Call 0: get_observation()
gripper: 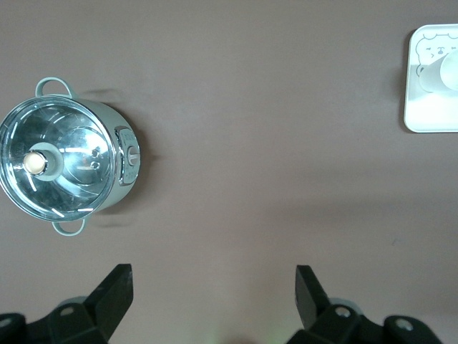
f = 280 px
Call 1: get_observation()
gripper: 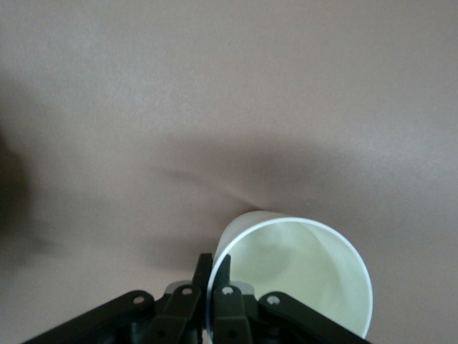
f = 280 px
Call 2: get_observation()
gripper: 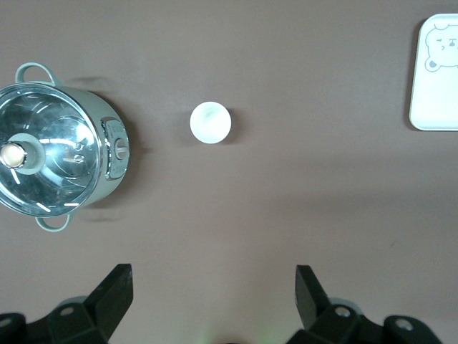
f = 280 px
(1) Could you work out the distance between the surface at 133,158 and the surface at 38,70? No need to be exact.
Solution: 11 inches.
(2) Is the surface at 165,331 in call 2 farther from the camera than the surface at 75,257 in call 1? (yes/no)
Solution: Yes.
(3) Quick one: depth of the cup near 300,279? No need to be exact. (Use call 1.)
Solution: 7 inches.
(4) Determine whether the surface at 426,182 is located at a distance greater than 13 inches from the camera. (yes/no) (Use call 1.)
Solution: No.
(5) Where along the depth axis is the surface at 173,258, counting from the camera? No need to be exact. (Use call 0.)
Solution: 27 inches.
